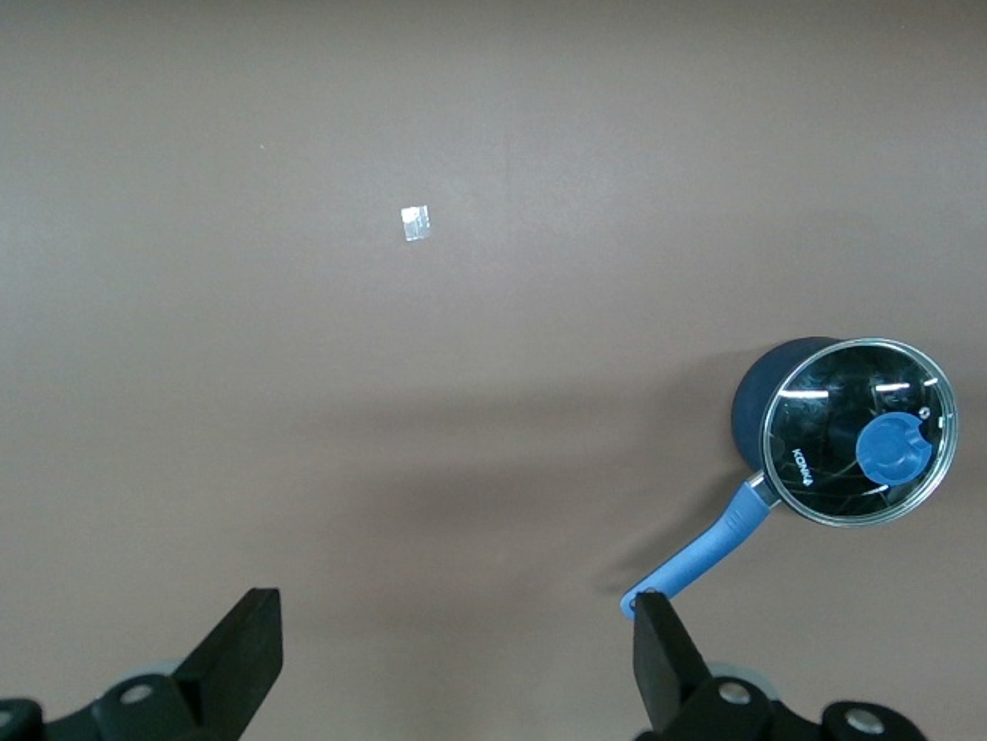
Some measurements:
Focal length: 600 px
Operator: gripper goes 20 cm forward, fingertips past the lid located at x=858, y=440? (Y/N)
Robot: N
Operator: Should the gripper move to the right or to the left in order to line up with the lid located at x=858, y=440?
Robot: Right
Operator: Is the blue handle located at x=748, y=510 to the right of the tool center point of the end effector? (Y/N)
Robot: Y
